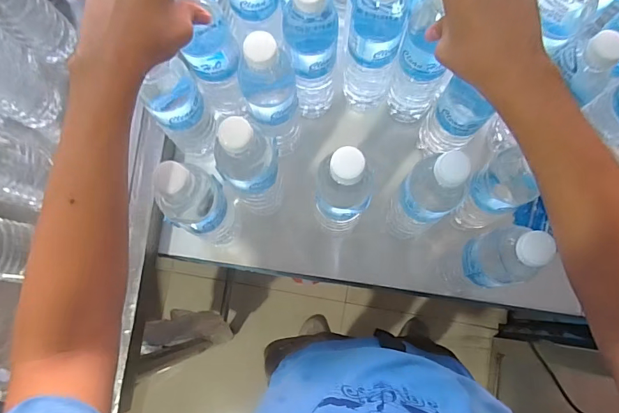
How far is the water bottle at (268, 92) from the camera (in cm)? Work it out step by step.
Edge pixels: (251, 31), (288, 150)
Physical size ≈ 14.4 cm
Apparent size = √((288 − 251)² + (150 − 31)²) = 125 px
Focal length ≈ 410 px
Distance = focal length × physical size / apparent size = 410 × 14.4 / 125 = 47.2 cm
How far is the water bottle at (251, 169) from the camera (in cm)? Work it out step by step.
Edge pixels: (244, 117), (252, 210)
Physical size ≈ 10.6 cm
Apparent size = √((252 − 244)² + (210 − 117)²) = 93 px
Distance = focal length × physical size / apparent size = 410 × 10.6 / 93 = 46.7 cm
